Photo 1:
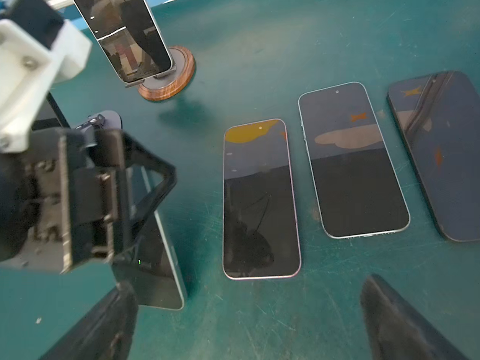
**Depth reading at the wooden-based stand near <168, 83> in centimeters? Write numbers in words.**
Thirty-four centimetres.

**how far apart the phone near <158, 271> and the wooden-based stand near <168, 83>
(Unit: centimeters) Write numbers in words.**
Twenty-three centimetres.

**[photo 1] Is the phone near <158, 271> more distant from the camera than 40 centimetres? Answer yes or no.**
No.

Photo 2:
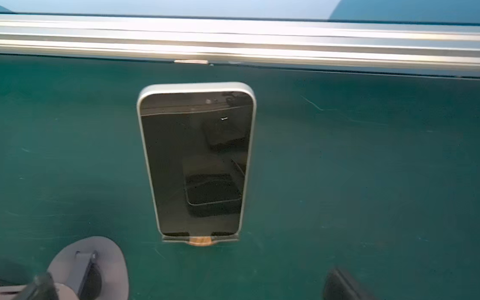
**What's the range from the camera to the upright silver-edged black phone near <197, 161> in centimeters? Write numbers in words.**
Twenty centimetres.

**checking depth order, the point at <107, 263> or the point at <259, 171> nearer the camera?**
The point at <107, 263>.

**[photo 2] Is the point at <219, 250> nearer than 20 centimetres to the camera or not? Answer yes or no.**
No.

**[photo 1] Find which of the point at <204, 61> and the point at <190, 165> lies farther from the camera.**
The point at <204, 61>.

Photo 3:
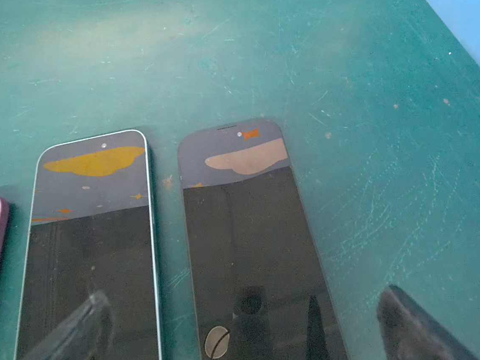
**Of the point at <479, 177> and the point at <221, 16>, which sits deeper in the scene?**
The point at <221, 16>.

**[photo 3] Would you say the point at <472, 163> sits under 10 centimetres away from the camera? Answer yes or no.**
No.

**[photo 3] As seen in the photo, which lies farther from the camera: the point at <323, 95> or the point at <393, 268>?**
The point at <323, 95>.

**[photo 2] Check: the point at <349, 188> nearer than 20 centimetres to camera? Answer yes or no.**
No.

